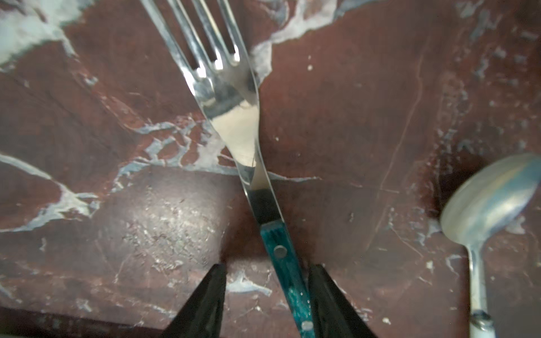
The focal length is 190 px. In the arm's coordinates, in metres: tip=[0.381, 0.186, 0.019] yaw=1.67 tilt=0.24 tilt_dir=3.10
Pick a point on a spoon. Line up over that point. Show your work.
Spoon: pixel (491, 198)
Going straight down, the gripper lands at: (267, 267)
Offset right in the image ≈ 0.087 m
Offset up in the image ≈ 0.043 m
Image right, in the arm's axes = (cos(yaw), sin(yaw)) = (cos(1.67), sin(1.67)) = (-0.099, 0.995)
Image up, in the arm's axes = (-sin(yaw), cos(yaw)) = (-0.995, -0.099)
Move = offset right · image right + offset up · image up = 0.087 · (-0.099, 0.995) + 0.043 · (-0.995, -0.099) = (-0.051, 0.082) m
Goal = tip + move = (0.381, 0.186) + (-0.051, 0.082) = (0.330, 0.268) m
Distance to move = √((-0.051)² + 0.082²) = 0.097 m
Lined up already (within 0.02 m)? 0.097 ≥ 0.02, so no
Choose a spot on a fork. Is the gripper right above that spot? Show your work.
Fork: pixel (220, 82)
Going straight down, the gripper lands at: (267, 267)
Offset right in the image ≈ -0.019 m
Offset up in the image ≈ 0.083 m
Image right, in the arm's axes = (cos(yaw), sin(yaw)) = (cos(1.67), sin(1.67)) = (-0.099, 0.995)
Image up, in the arm's axes = (-sin(yaw), cos(yaw)) = (-0.995, -0.099)
Move = offset right · image right + offset up · image up = -0.019 · (-0.099, 0.995) + 0.083 · (-0.995, -0.099) = (-0.081, -0.027) m
Goal = tip + move = (0.381, 0.186) + (-0.081, -0.027) = (0.300, 0.159) m
Distance to move = √((-0.081)² + (-0.027)²) = 0.085 m
Lined up (within 0.02 m)? 0.085 ≥ 0.02, so no
